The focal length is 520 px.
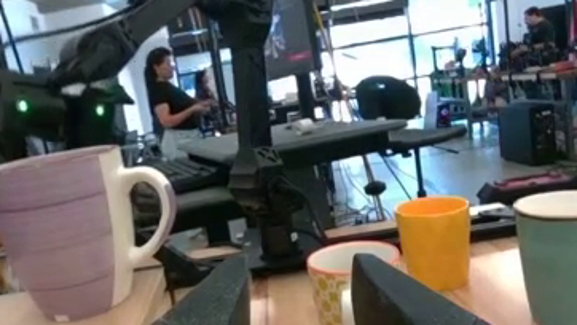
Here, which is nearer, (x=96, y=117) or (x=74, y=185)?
(x=74, y=185)

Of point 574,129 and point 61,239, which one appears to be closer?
point 61,239

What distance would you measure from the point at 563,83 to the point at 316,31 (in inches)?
170.62

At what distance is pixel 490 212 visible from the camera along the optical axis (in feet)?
2.773

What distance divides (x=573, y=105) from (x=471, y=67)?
100.6cm

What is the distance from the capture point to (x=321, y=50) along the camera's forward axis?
4.010ft

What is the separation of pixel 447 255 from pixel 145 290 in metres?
0.389

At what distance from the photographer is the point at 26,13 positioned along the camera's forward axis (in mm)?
4902

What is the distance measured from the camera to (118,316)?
12.36 inches

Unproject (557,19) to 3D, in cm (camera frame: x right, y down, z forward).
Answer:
(252.4, -134.0, 508.6)

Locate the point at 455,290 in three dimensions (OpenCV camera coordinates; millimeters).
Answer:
(196, 153, 620)

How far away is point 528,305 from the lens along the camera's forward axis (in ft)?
1.832

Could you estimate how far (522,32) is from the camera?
5.442 metres

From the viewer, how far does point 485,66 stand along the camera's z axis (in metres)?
5.403

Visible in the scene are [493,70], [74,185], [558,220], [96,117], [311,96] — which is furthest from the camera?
[493,70]

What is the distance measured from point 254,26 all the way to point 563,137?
473.4 cm

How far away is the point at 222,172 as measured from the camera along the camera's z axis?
1.179 meters

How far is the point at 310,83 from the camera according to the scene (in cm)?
124.5

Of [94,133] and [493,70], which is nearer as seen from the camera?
[94,133]

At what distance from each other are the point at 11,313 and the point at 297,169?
0.881 meters

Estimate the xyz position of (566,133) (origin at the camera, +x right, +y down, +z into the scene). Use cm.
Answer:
(243.6, -25.4, 470.6)

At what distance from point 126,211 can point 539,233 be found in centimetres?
36.7

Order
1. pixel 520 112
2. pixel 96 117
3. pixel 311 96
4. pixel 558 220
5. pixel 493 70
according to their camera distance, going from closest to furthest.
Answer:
pixel 558 220 < pixel 96 117 < pixel 311 96 < pixel 520 112 < pixel 493 70
